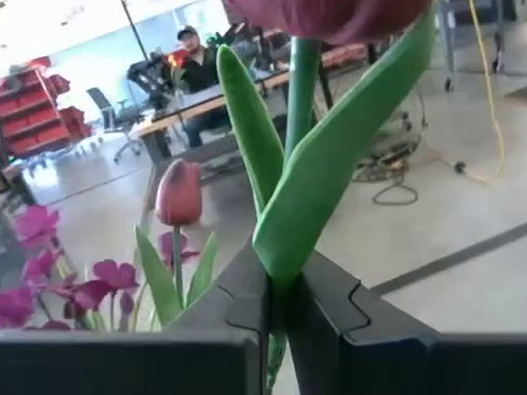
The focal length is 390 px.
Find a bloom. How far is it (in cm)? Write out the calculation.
Pixel: (180, 197)
Opposite edges: (179, 159), (179, 224)
Span in pixels = 224 − 159 = 65 px
Real span ≈ 4.4 cm
Depth = focal length × real span / span in pixels = 390 × 4.4 / 65 = 26.4 cm
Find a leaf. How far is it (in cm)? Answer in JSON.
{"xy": [328, 152], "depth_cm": 7.6}
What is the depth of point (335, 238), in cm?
218.6
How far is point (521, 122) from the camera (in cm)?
265.7
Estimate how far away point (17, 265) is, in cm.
283.8
